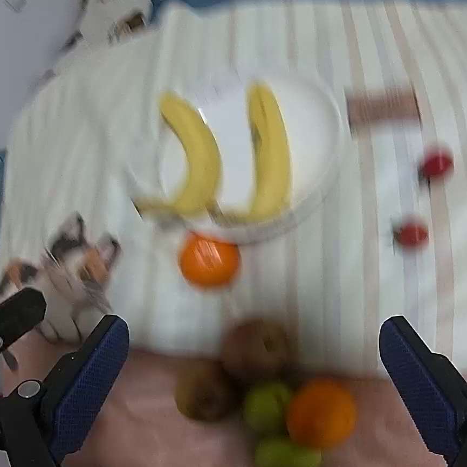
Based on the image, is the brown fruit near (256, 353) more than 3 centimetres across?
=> yes
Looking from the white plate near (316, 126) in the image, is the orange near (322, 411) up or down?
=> down
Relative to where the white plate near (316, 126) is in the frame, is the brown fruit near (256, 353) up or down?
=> down
